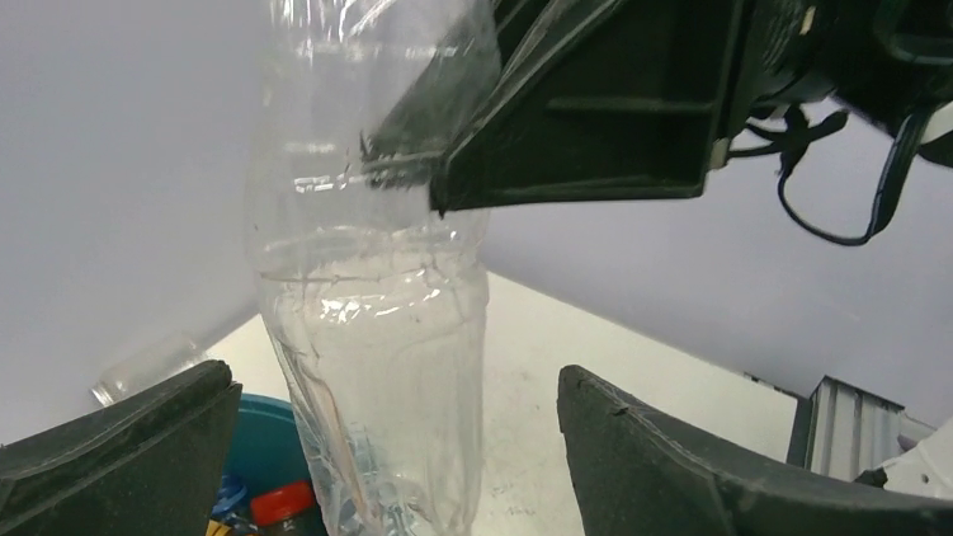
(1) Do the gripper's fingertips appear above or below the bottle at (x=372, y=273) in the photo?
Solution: below
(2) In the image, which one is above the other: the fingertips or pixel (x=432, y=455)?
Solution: the fingertips
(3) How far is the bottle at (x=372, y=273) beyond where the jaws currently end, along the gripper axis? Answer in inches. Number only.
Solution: 0.3
